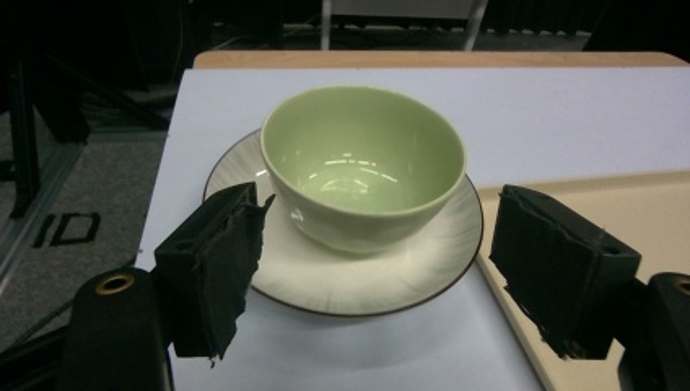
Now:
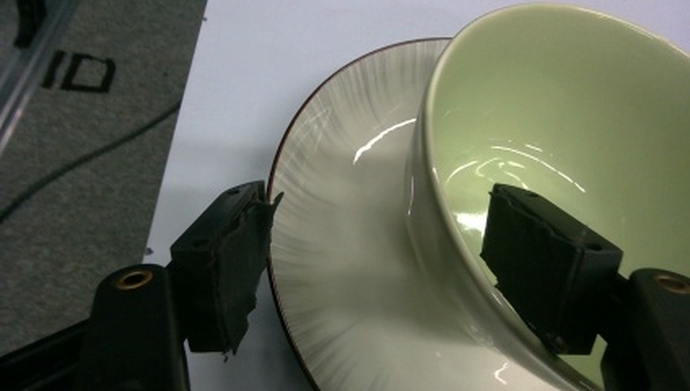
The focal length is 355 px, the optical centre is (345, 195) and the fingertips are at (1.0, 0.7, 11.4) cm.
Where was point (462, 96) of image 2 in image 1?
[290, 145]
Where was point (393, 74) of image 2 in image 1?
[256, 150]
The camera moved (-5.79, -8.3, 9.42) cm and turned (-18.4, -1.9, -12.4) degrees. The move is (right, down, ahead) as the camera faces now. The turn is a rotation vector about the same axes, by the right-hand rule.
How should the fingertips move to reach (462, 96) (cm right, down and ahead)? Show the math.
Match in image 1: (290, 145)
Lens distortion: small
Corrected for the turn = (290, 145) rotated by (18.4, 1.9, 12.4) degrees = (323, 9)
Shift in x = 323 − 462 = -139 px
Pixels from centre = 323 − 345 = -22 px
Depth = (focal length × move right − pixels from centre × move ahead) / shift = (355 × (-5.79) − (-22) × 9.42) / (-139) = (-2055.45 − (-207.24)) / (-139) = -1848.21 / (-139) = 13.3 cm
Right of the camera = (x − centre x) × depth / focal length = (462 − 345) × 13.3 / 355 = 4.4 cm
Down from the camera = (y − centre y) × depth / focal length = (96 − 195) × 13.3 / 355 = -3.7 cm
Offset = (right, down, depth) − fingertips = (4.4, -3.7, 13.3) − (1.0, 0.7, 11.4) = (3.4, -4.4, 1.9) cm
Is that point where the fingertips would close? no
